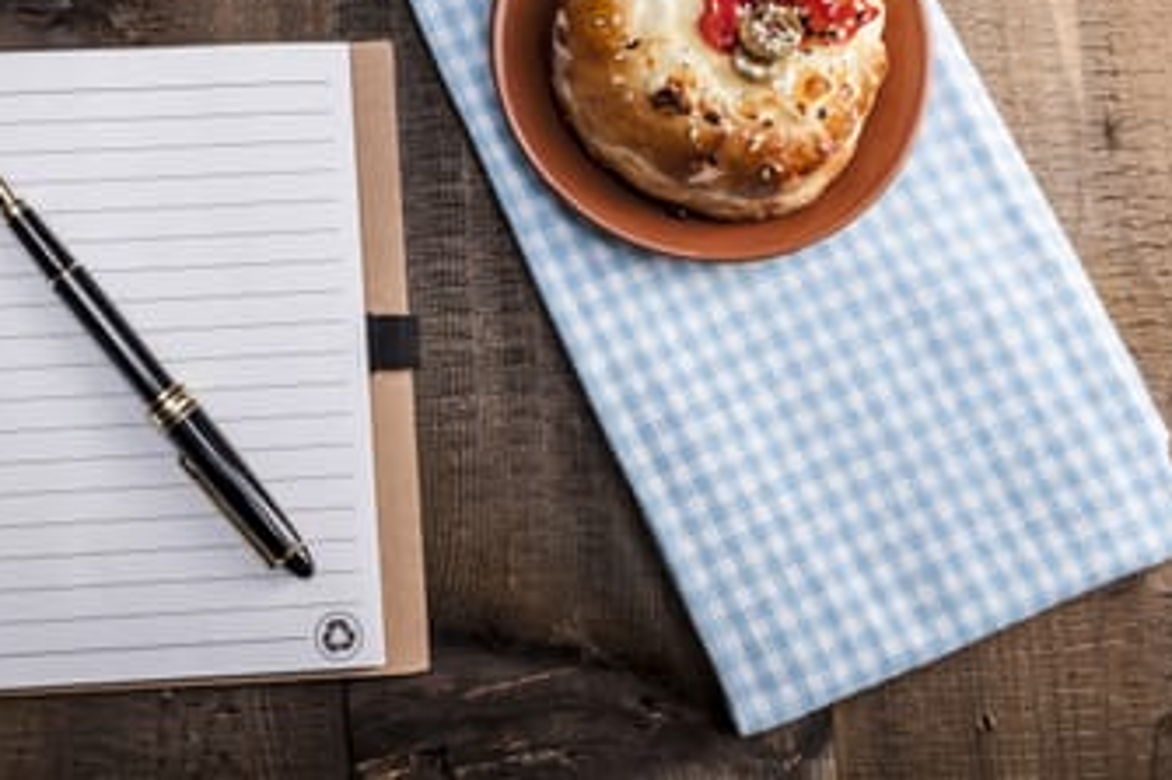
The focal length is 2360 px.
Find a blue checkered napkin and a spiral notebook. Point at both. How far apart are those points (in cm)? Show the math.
Blue checkered napkin: at (834, 355), depth ≈ 67.1 cm
Spiral notebook: at (215, 302), depth ≈ 67.5 cm
Difference across the image ≈ 17.7 cm
Depth difference = 67.5 − 67.1 = 0.4 cm
Distance = √(difference across the image² + depth difference²) = √(17.7² + 0.4²) = 17.7 cm
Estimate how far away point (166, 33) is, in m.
0.693
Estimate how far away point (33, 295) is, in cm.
67.4
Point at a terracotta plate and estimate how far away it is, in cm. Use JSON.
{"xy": [606, 187], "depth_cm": 66.1}
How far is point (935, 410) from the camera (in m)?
0.667
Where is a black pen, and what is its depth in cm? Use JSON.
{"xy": [159, 390], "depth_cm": 66.3}
